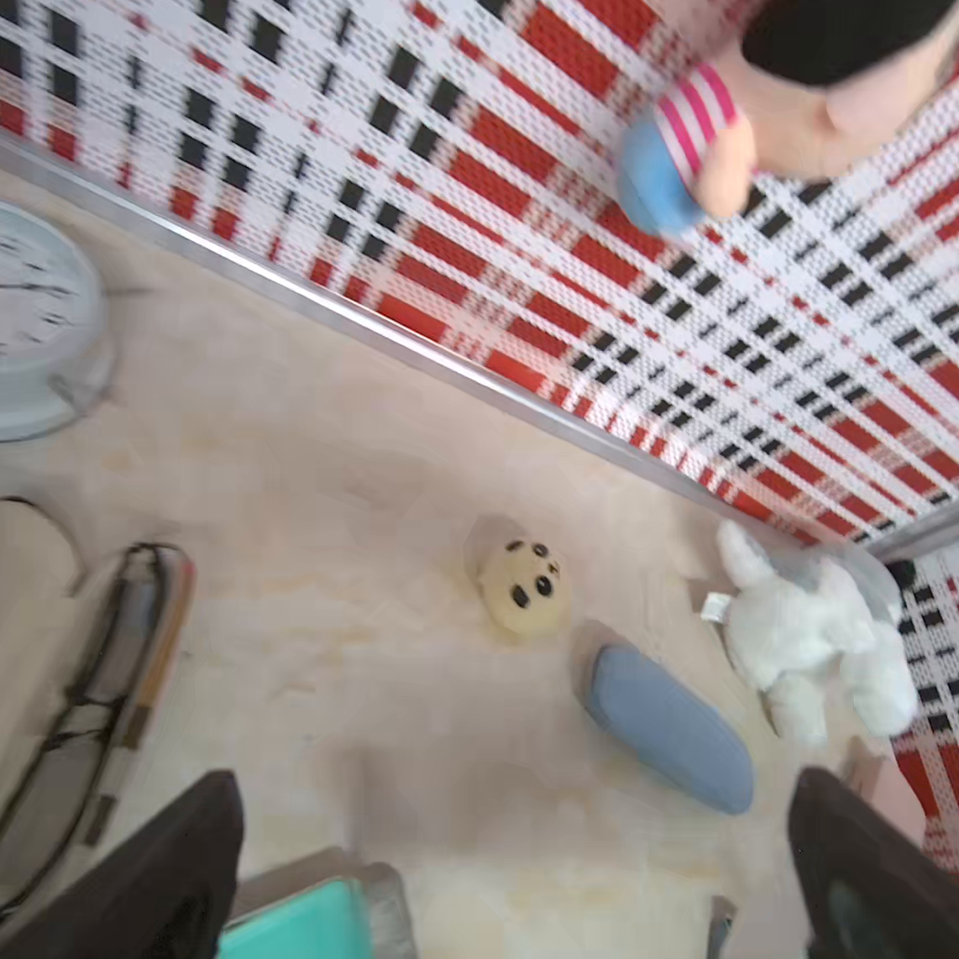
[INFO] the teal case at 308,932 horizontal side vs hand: Left.
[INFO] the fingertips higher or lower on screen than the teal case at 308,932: Higher.
